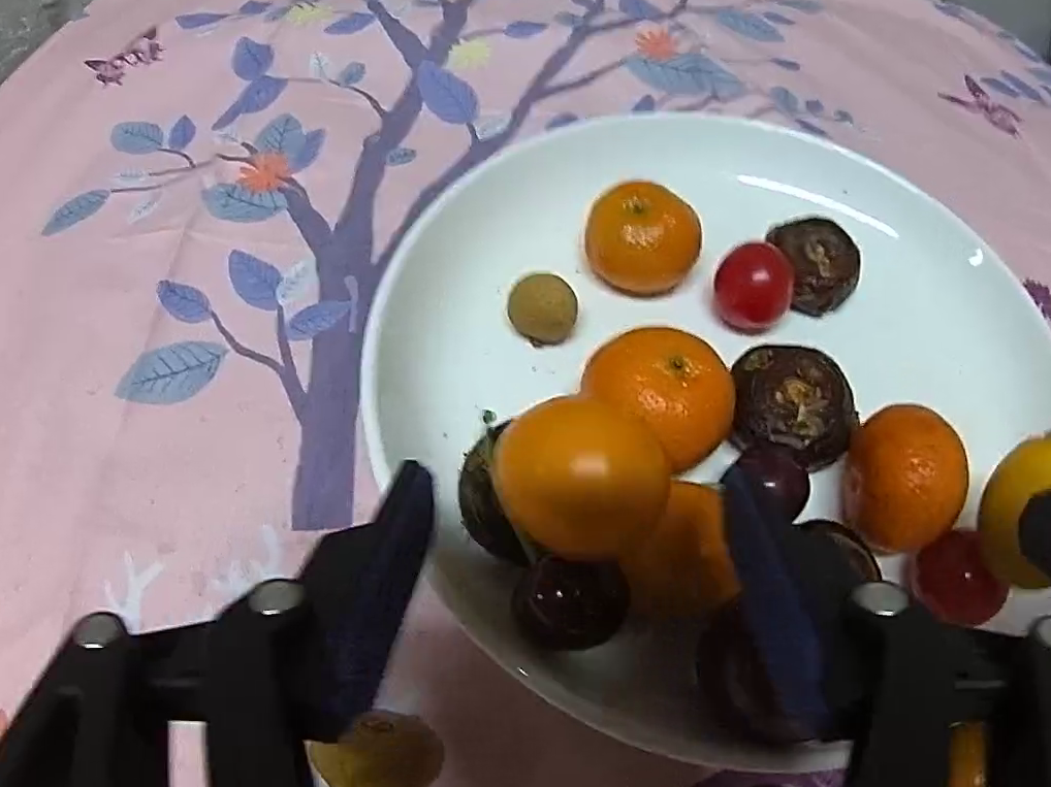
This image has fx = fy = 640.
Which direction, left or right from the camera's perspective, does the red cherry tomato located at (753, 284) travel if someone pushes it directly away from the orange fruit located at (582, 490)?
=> right
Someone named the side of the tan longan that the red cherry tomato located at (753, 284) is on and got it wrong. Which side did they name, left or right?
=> left
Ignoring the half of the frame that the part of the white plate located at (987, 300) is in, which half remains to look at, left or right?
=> left
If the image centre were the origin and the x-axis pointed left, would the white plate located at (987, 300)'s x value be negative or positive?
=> negative
